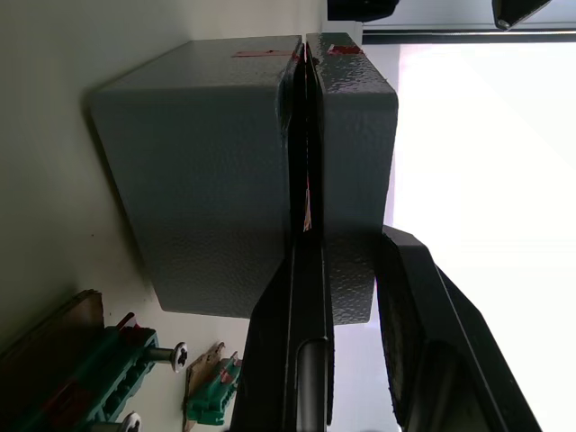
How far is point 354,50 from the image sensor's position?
4.30 inches

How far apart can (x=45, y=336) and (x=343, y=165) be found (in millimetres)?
71

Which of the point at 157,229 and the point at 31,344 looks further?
the point at 157,229

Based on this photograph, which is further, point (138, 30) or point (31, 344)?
point (138, 30)

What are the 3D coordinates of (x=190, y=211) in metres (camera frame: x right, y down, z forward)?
(-0.024, -0.001, 0.087)

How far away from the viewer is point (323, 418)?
2.58 inches

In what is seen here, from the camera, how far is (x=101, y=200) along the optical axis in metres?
0.087

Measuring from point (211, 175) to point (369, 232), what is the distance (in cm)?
4.0

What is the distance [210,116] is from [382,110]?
3.5 cm

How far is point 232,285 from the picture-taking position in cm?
9.9

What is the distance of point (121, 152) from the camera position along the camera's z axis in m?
0.081

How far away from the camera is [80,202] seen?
8.0cm

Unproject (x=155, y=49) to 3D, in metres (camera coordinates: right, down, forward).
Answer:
(-0.039, -0.049, 0.105)

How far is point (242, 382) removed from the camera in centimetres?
5.7

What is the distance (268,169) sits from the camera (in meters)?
0.077

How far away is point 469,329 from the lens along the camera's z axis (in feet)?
0.205

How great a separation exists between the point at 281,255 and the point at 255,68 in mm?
46

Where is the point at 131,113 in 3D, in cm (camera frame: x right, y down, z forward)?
(-3.3, -2.1, 7.5)

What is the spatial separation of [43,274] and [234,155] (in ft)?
0.156
